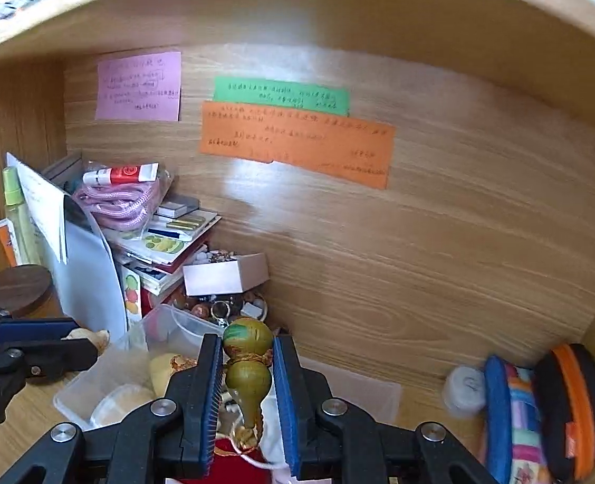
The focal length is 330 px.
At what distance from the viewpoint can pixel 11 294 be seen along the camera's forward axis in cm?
22.3

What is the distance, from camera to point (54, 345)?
0.391 ft

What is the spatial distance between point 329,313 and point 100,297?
0.910 feet

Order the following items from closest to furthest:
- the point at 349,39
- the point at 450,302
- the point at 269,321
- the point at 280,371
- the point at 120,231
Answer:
the point at 280,371 → the point at 349,39 → the point at 120,231 → the point at 450,302 → the point at 269,321

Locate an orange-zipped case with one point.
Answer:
(576,406)

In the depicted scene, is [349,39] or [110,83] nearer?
[349,39]

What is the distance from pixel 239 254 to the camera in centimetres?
39.8

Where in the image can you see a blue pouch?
(518, 437)

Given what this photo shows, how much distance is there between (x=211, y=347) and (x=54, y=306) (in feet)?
0.87

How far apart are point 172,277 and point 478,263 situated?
1.094 ft

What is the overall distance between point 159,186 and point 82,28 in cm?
19.5

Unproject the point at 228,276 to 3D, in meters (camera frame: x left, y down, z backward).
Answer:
(0.070, 0.035, -0.325)

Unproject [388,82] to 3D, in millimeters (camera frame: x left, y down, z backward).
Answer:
(-90, -149, -272)

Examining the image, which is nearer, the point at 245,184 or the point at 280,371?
the point at 280,371

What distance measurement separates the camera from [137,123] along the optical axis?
1.197ft

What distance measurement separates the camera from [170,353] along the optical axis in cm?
31.7

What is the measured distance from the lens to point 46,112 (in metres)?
0.35

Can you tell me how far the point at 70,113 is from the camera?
0.38 meters

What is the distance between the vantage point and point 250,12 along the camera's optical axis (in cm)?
17.8
